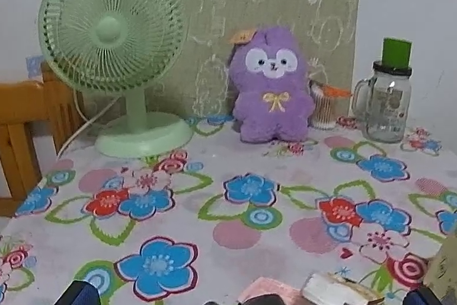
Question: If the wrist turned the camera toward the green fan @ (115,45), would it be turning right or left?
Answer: left

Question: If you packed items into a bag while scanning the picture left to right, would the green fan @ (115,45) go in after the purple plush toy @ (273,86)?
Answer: no

